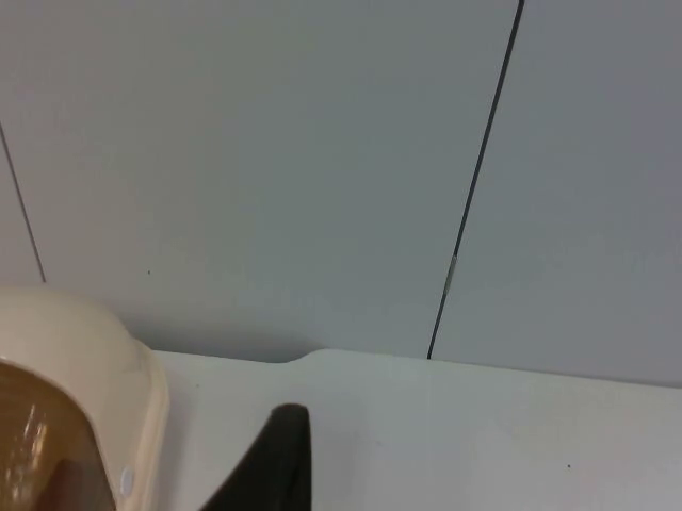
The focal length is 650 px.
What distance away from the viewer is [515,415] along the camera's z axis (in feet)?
2.14

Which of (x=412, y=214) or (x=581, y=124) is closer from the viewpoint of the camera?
(x=581, y=124)

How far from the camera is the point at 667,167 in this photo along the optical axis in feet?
1.72

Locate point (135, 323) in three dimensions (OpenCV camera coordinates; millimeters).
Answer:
(-218, 52, 696)

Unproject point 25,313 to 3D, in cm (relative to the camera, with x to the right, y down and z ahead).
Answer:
(-17.5, 2.2, 36.5)

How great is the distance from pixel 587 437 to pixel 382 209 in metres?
0.30

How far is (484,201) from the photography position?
22.01 inches

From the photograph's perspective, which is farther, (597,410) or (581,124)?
(597,410)

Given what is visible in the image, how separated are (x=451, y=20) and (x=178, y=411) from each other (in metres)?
0.42

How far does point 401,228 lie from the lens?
1.916 ft

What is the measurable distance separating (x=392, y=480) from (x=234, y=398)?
0.562 ft

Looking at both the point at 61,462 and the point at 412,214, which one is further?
the point at 412,214

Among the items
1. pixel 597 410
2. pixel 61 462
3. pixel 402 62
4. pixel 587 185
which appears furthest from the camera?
pixel 597 410

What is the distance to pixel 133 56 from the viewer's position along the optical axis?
1.631 feet

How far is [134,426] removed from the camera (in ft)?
1.38

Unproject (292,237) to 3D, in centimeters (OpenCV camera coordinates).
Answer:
(-4.4, -3.4, 60.2)

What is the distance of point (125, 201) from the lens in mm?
590

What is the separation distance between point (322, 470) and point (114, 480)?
0.776 feet

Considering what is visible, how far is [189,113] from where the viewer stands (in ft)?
1.72

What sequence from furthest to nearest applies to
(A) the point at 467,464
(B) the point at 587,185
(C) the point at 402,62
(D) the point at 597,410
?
(D) the point at 597,410
(A) the point at 467,464
(B) the point at 587,185
(C) the point at 402,62

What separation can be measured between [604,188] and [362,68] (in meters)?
0.23

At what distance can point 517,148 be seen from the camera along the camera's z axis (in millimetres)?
522

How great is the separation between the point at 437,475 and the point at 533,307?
187 millimetres
